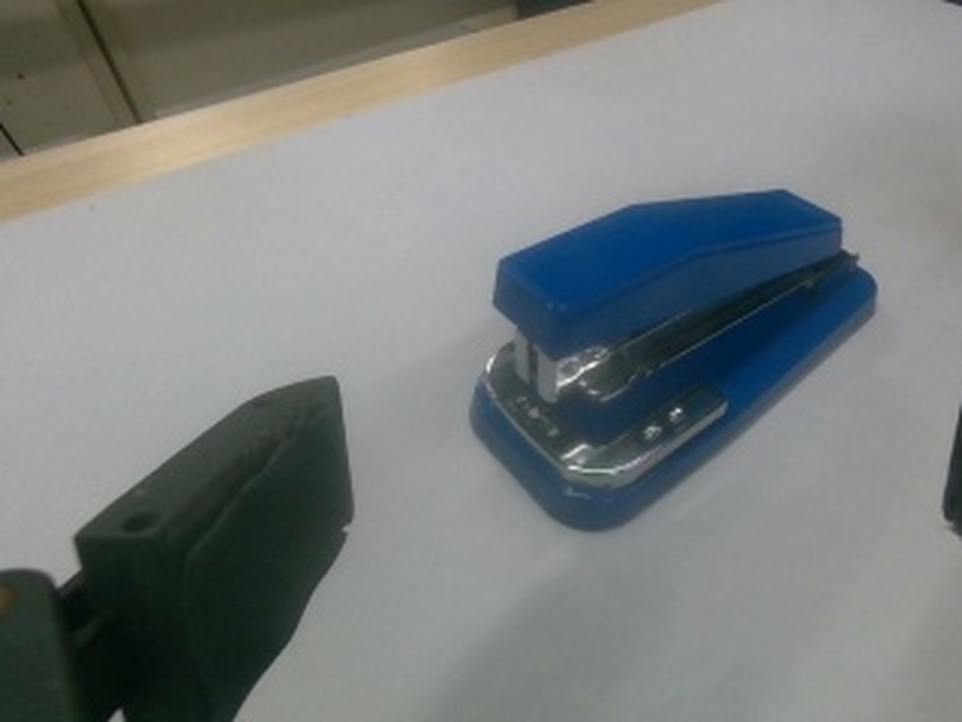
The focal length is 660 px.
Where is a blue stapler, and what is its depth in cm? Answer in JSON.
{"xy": [689, 299], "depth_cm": 15.5}
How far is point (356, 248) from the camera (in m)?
0.23
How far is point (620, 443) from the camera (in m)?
0.16
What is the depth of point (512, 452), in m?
0.16
